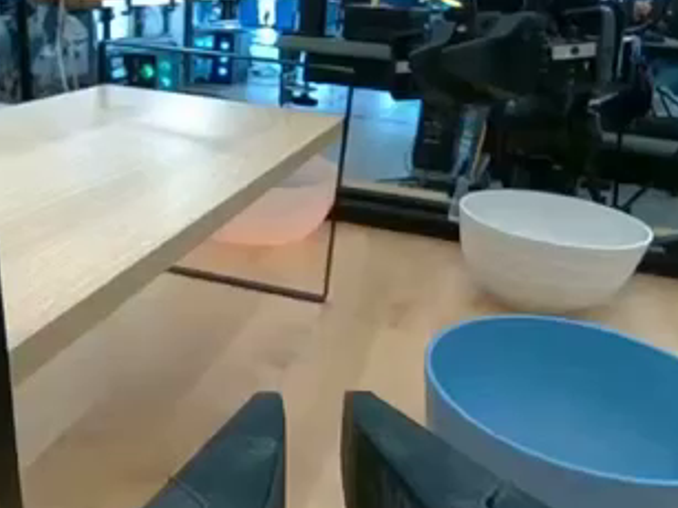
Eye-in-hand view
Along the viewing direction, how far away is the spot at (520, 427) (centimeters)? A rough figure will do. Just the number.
41
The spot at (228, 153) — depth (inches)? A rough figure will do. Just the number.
16
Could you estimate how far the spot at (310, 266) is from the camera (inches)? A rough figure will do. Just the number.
26
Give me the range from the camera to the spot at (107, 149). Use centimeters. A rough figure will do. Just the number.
41
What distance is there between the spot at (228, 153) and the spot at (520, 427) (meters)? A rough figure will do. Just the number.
0.23
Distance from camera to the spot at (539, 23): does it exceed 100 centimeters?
No
